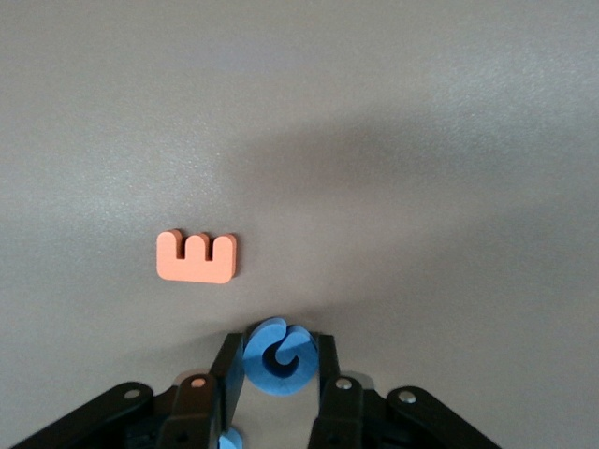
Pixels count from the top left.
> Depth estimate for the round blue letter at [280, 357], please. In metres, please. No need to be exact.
0.15
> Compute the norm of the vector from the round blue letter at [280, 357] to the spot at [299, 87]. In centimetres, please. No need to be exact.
11
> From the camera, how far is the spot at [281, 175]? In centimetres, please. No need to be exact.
15
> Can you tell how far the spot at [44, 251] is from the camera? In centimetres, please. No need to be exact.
16
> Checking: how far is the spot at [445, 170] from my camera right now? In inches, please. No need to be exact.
6
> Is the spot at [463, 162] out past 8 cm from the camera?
yes
